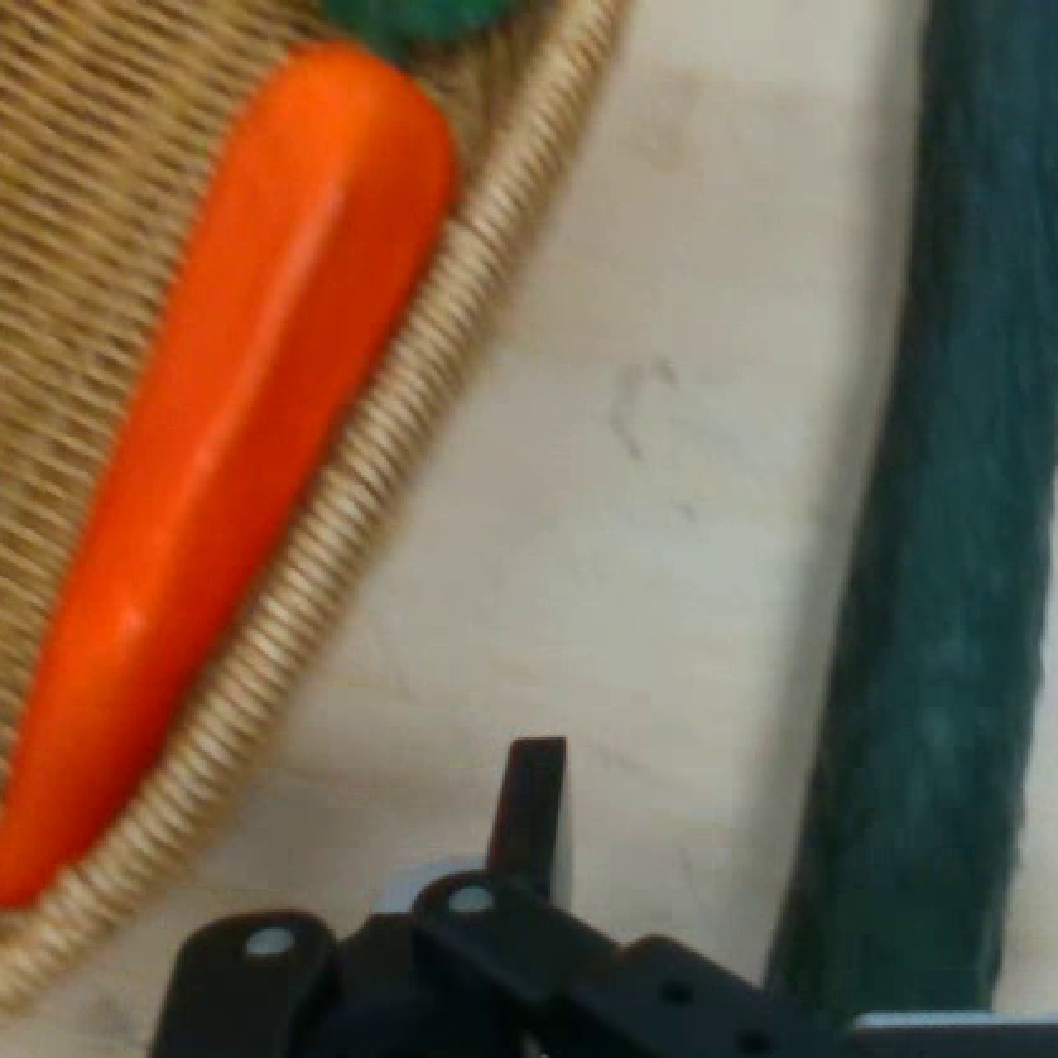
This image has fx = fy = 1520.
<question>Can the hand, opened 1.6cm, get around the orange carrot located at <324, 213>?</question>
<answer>No</answer>
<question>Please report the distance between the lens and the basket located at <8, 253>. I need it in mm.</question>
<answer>Around 333mm</answer>
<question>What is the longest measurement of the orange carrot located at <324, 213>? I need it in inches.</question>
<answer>Around 6.7in</answer>
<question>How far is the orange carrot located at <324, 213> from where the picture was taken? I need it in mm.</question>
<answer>Around 284mm</answer>
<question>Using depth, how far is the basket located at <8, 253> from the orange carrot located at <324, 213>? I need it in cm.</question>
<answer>Around 9.2cm</answer>
